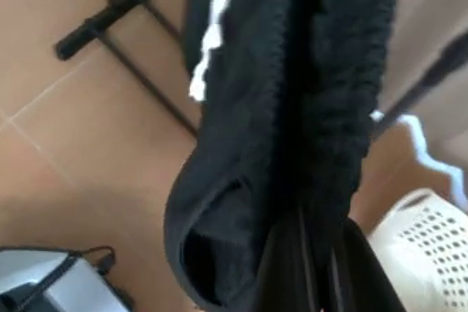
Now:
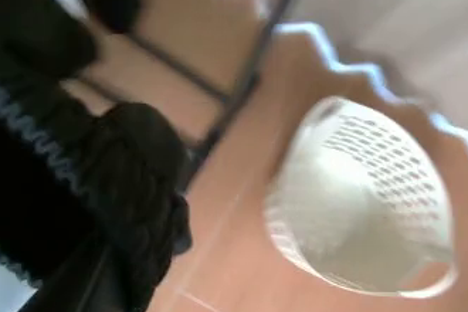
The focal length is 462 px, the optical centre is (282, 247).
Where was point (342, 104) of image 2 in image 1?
[431, 197]
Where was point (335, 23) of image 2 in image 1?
[428, 127]
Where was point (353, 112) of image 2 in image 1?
[438, 208]
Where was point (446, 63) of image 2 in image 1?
out of view
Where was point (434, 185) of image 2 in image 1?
out of view
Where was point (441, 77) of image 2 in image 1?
out of view
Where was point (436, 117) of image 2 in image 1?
out of view
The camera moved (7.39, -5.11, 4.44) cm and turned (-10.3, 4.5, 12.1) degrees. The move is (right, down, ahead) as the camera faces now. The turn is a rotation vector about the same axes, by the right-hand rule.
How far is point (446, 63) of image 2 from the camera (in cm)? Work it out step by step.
In image 1: out of view, so can't triangulate
Depth ~ 113.4 cm
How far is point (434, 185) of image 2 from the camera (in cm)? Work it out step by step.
In image 1: out of view, so can't triangulate
Depth ~ 108.5 cm
